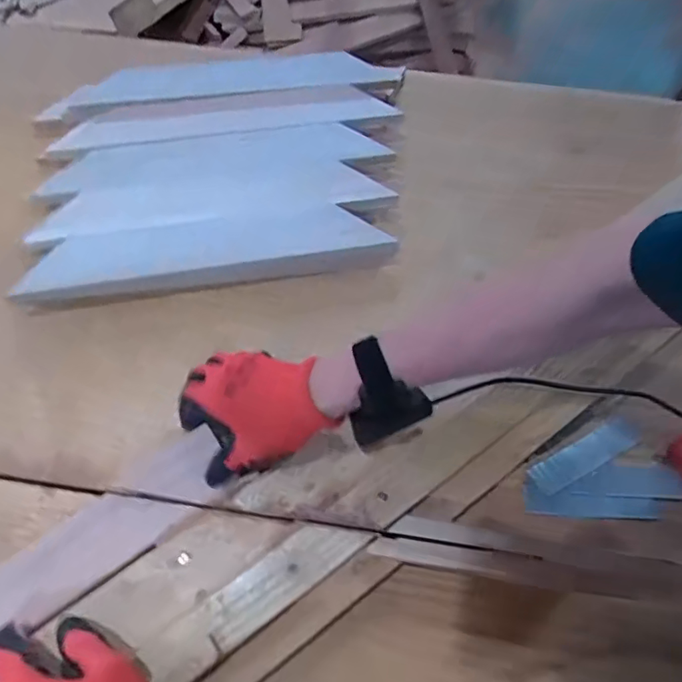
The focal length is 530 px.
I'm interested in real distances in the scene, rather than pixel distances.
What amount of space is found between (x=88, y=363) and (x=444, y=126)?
51.5cm

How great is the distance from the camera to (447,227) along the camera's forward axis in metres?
0.604

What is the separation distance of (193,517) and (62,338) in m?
0.238

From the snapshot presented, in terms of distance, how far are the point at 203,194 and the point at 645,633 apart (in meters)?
0.589

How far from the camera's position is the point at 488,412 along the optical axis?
0.481 meters

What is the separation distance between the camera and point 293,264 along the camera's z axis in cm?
56.0

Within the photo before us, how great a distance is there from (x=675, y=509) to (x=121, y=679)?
0.477 meters

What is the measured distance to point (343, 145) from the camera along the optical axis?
0.608 m

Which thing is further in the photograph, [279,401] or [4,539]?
[4,539]

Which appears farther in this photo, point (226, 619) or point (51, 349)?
point (51, 349)

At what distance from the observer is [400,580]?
1.480 ft

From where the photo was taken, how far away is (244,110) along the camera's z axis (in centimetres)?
62.9

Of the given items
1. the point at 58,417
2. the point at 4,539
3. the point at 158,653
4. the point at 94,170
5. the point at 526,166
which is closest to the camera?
the point at 158,653

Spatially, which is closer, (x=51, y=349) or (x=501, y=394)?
(x=501, y=394)

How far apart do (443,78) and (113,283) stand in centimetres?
51.0

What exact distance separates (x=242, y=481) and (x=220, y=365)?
0.341ft

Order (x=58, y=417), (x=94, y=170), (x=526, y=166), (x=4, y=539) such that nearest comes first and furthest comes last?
1. (x=4, y=539)
2. (x=58, y=417)
3. (x=94, y=170)
4. (x=526, y=166)

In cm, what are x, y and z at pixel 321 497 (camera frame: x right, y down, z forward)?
(-1.7, 13.5, 46.0)

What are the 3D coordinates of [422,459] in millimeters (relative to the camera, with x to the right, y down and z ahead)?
(72, 105, 469)

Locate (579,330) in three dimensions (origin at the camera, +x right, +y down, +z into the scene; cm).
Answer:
(16.8, -0.7, 37.5)

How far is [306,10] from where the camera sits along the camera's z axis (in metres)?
1.696

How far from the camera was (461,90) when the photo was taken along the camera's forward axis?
731mm

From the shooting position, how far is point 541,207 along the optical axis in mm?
631
